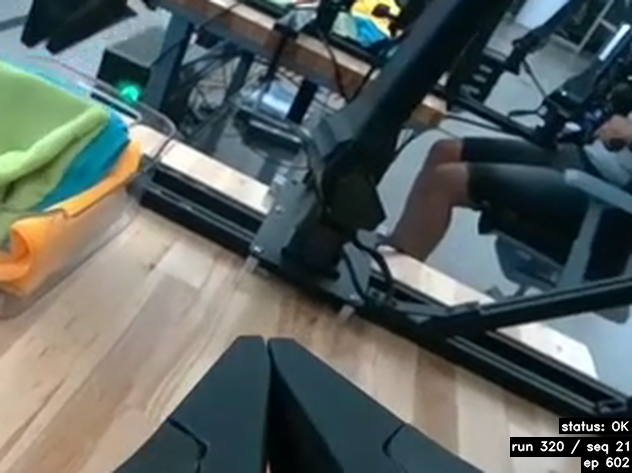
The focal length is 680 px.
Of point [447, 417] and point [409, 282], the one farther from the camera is point [409, 282].
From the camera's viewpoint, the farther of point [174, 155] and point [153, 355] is point [174, 155].
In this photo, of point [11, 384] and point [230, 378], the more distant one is point [11, 384].
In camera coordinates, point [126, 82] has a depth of 205.5cm.
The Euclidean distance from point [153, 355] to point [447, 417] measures 27.7cm.
